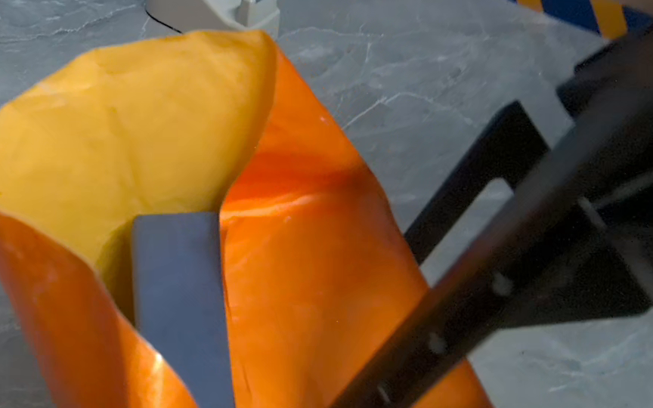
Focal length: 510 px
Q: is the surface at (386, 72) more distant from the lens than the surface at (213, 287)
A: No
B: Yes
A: B
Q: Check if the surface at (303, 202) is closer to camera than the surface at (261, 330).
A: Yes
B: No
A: B
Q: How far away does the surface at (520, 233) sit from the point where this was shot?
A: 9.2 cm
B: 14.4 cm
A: A
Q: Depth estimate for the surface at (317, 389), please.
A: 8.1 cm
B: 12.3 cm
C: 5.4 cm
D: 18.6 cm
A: B
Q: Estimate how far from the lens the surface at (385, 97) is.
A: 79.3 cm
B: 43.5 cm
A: B
